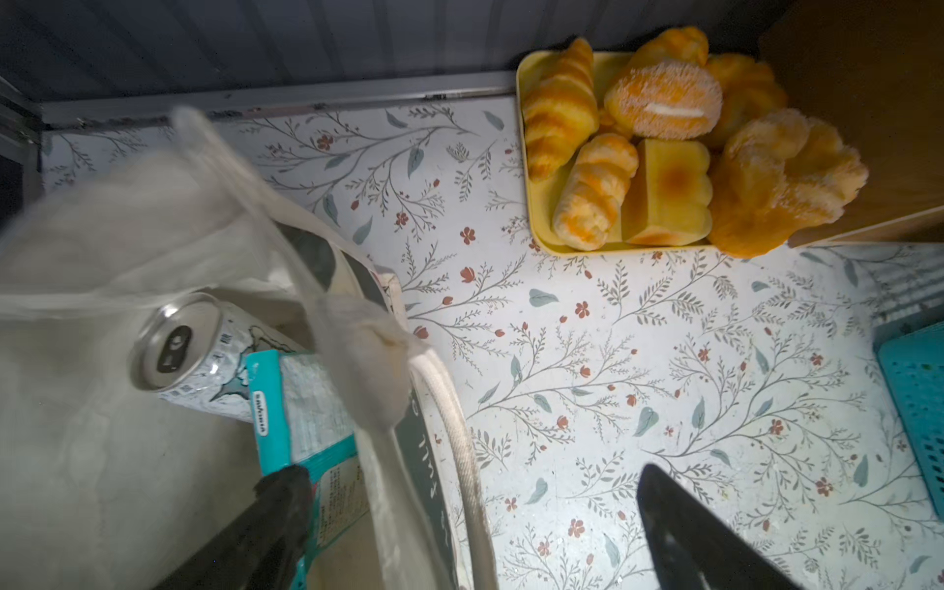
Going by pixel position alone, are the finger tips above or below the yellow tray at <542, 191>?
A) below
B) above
A) below
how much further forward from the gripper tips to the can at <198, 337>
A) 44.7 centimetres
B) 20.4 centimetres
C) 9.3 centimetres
C) 9.3 centimetres
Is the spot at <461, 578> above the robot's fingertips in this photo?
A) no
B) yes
A) no
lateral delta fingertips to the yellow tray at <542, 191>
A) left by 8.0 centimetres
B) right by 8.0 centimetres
B) right by 8.0 centimetres
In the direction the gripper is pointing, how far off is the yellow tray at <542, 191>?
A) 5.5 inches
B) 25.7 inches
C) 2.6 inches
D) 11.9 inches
D) 11.9 inches
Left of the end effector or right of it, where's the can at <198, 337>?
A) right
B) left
B) left
